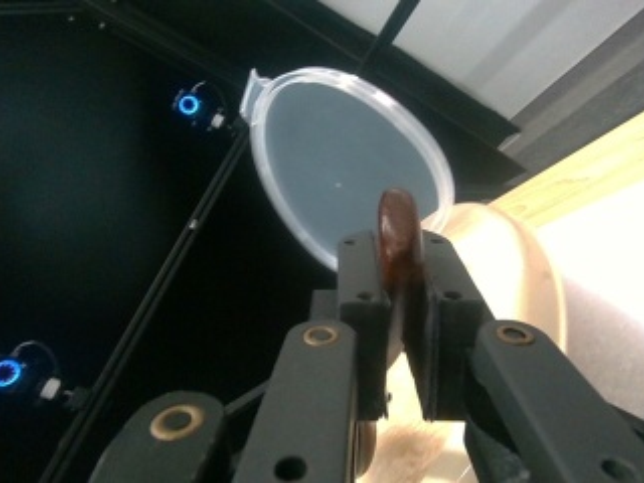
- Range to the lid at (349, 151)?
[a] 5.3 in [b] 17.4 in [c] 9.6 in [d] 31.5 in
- [c] 9.6 in
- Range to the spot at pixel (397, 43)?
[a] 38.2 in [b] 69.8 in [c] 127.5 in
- [b] 69.8 in
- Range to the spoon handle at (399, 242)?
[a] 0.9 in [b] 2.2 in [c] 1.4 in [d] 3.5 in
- [d] 3.5 in
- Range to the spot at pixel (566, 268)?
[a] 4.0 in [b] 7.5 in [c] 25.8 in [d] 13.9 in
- [d] 13.9 in
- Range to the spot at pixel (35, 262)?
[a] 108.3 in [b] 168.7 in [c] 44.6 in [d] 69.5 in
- [c] 44.6 in
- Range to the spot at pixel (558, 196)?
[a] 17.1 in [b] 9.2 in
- [a] 17.1 in
